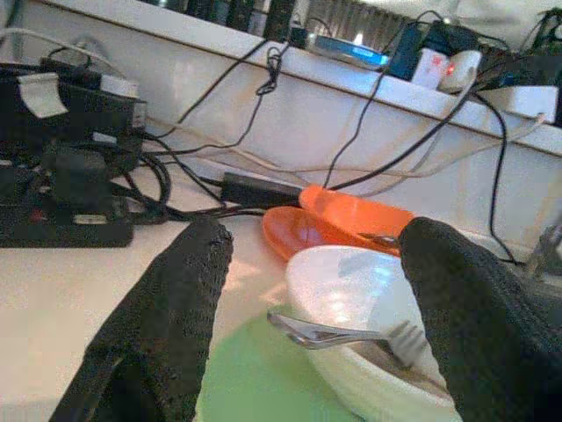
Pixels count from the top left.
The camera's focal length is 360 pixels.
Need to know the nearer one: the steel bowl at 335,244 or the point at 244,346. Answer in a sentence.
I can't spot any steel bowl.
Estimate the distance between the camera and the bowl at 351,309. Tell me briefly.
26.2 cm or so.
